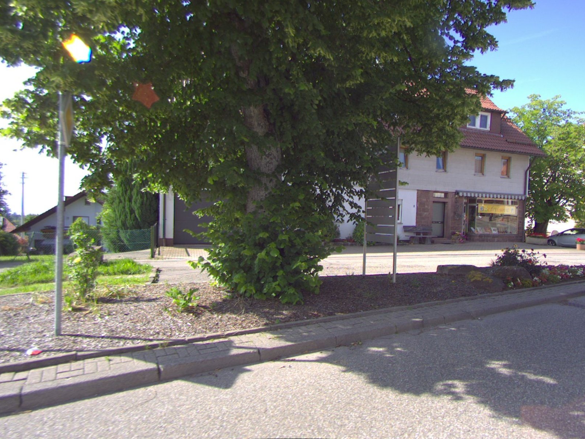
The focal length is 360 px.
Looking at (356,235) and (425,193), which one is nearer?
(356,235)

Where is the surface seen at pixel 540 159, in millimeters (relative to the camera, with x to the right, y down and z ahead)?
(16831, -3895, 24196)

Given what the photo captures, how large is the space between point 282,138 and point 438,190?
17.5m

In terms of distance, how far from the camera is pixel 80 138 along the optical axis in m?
5.41

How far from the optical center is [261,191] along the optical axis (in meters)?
5.98

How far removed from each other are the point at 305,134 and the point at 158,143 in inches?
90.6

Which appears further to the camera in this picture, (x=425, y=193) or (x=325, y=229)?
(x=425, y=193)

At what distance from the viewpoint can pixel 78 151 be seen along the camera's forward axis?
5140mm

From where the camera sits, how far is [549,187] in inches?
918

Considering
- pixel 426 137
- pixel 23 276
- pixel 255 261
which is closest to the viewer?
pixel 255 261

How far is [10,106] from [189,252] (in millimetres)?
10262

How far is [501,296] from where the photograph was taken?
654 centimetres

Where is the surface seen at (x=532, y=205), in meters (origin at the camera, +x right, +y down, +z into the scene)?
(16.09, -0.91, 23.91)

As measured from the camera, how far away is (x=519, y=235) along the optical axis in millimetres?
22961

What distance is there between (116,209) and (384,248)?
1207 cm

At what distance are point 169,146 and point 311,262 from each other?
9.01 ft

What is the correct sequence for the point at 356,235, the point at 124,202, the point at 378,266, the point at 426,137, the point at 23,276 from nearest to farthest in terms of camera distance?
the point at 426,137
the point at 23,276
the point at 378,266
the point at 124,202
the point at 356,235

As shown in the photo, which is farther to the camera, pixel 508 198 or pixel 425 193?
pixel 508 198

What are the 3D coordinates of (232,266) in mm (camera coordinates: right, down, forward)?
(-945, 714, 5658)

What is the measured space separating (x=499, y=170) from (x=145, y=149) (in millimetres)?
22613

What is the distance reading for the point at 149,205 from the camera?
1575 centimetres

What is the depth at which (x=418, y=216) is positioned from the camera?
2031cm

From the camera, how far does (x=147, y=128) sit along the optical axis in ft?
20.2
